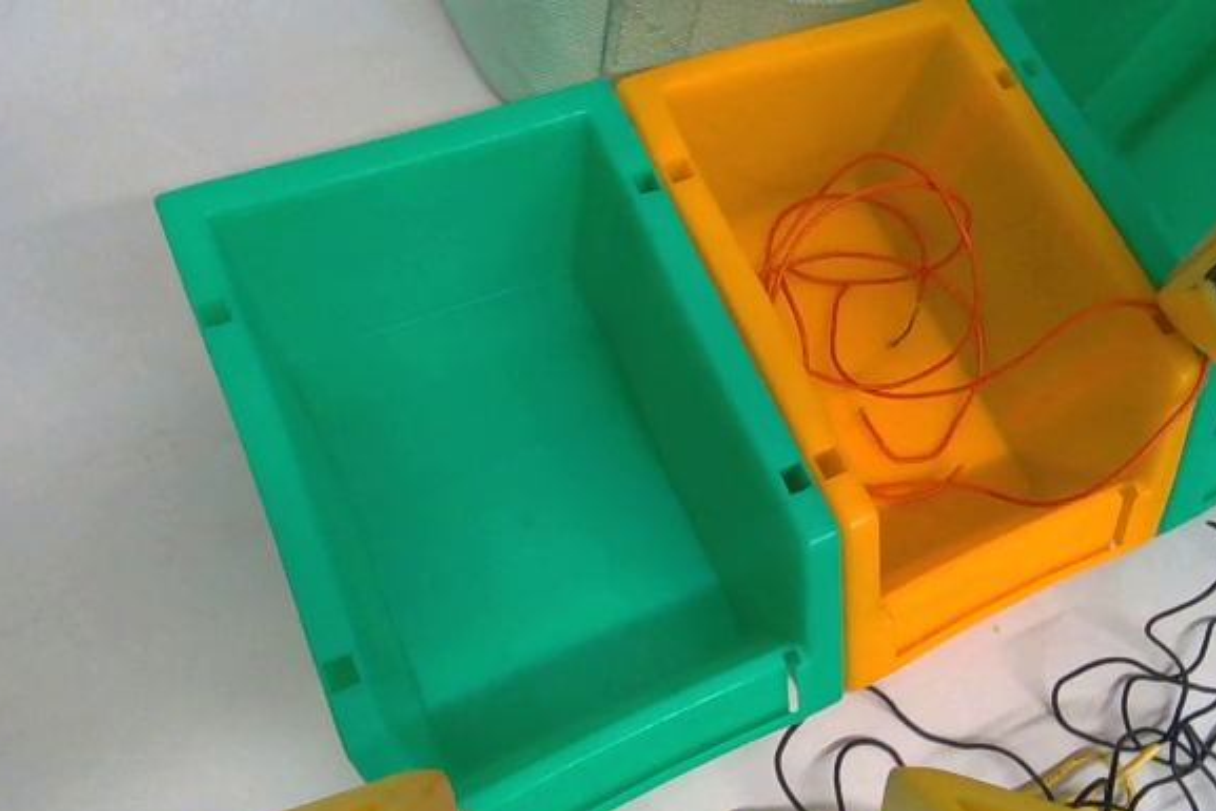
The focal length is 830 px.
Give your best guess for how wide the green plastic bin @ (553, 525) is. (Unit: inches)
4.6 in

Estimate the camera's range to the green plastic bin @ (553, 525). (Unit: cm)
26.6 cm

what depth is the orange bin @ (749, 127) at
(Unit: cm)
26.0 cm

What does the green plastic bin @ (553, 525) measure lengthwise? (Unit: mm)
181 mm

